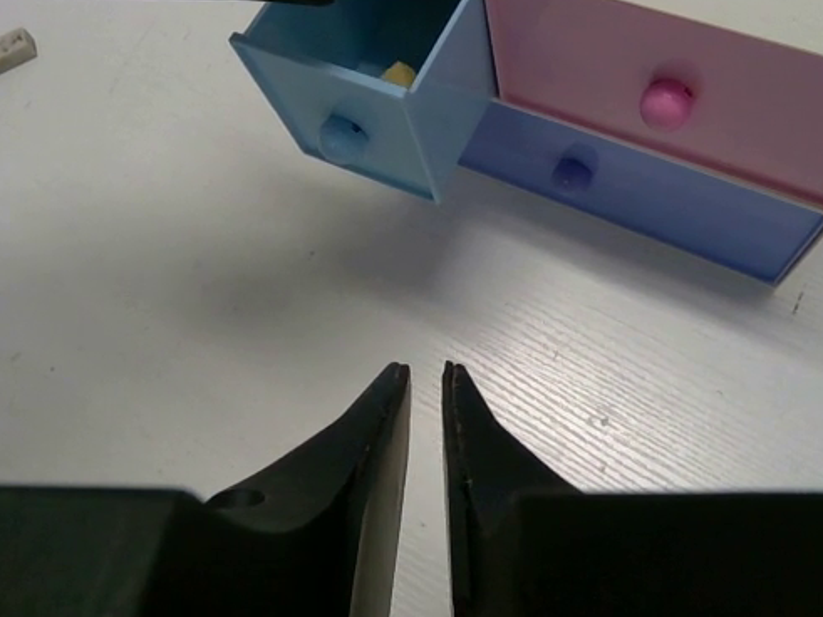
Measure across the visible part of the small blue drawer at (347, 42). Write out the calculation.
Real span ≈ 9.7 cm
Endpoints: (263, 10), (489, 97)
Apparent span = √((489 - 263)² + (97 - 10)²) = 242 px
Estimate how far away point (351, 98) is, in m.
0.238
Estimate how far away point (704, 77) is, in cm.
22.8
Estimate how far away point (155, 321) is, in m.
0.383
